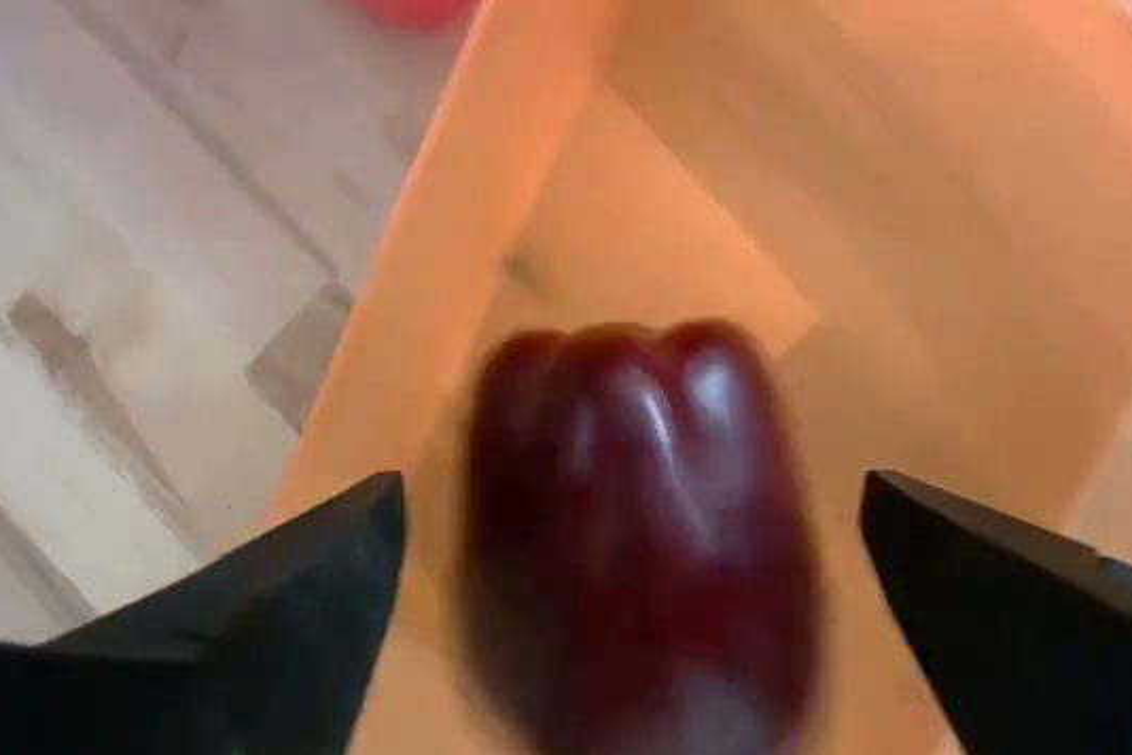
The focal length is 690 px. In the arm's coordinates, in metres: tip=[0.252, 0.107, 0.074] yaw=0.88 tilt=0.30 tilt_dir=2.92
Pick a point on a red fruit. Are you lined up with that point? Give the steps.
Red fruit: pixel (662, 533)
Going straight down, the gripper lands at: (655, 474)
Gap right in the picture ≈ 0.001 m
Gap up in the picture ≈ -0.011 m
Picture right, in the arm's axes = (cos(yaw), sin(yaw)) = (cos(0.88), sin(0.88)) = (0.637, 0.771)
Picture up, in the arm's axes = (-sin(yaw), cos(yaw)) = (-0.771, 0.637)
Move = gap right × picture right + gap up × picture up = 0.001 × (0.637, 0.771) + (-0.011) × (-0.771, 0.637) = (0.009, -0.006) m
Goal = tip + move = (0.252, 0.107) + (0.009, -0.006) = (0.261, 0.101) m
Length of the move = √(0.009² + (-0.006)²) = 0.011 m
Lined up (within 0.02 m)? 0.011 < 0.02, so yes
